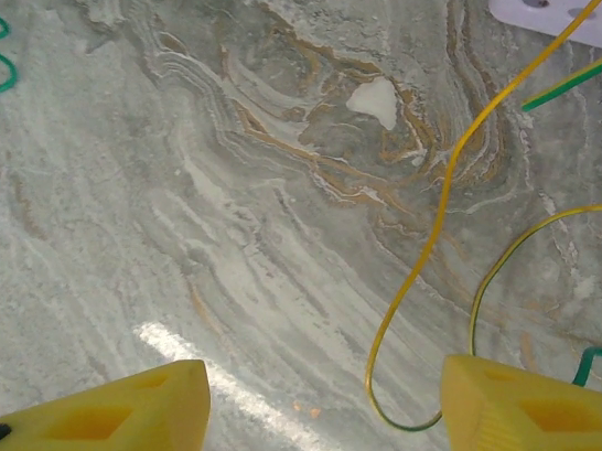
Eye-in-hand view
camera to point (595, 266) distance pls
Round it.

0.15 meters

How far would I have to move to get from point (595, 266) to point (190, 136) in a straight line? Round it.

0.17 meters

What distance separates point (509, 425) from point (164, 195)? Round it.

0.16 meters

